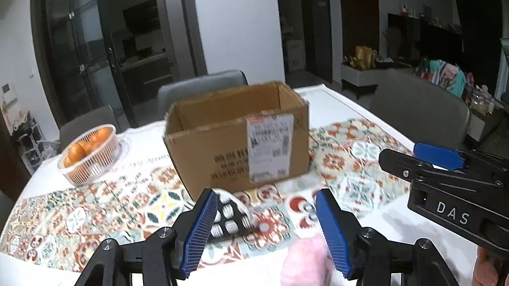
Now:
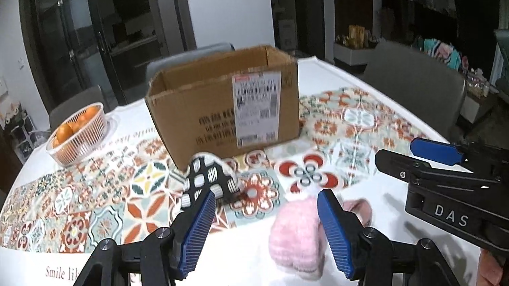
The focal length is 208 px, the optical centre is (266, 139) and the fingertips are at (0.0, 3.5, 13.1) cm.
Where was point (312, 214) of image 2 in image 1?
[319, 249]
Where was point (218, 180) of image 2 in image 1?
[233, 217]
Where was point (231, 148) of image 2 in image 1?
[244, 183]
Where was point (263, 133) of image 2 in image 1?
[274, 170]
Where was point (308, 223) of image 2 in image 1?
[315, 257]
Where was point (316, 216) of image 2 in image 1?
[323, 251]
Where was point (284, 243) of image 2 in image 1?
[293, 274]
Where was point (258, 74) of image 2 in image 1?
[272, 117]
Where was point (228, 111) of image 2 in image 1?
[242, 150]
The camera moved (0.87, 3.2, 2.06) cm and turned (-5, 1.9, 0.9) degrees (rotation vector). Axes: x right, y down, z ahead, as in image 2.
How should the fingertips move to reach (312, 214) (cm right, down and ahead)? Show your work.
Same point in image 1: (319, 249)
Lens distortion: too large to triangulate
Estimated depth ~ 18.9 cm
Right of the camera ~ 4.5 cm
Down from the camera ~ 7.2 cm
From the fingertips = (right, down, depth) - fingertips = (4.5, 7.2, 18.9) - (0.0, 3.5, 13.1) = (4.5, 3.7, 5.8) cm
If I closed now, would that point be between the fingertips? no
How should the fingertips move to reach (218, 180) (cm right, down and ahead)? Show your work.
Same point in image 1: (233, 217)
Lens distortion: too large to triangulate
Estimated depth ~ 26.2 cm
Right of the camera ~ -6.2 cm
Down from the camera ~ 5.3 cm
From the fingertips = (right, down, depth) - fingertips = (-6.2, 5.3, 26.2) - (0.0, 3.5, 13.1) = (-6.2, 1.8, 13.1) cm
If I closed now, would that point be between the fingertips? no
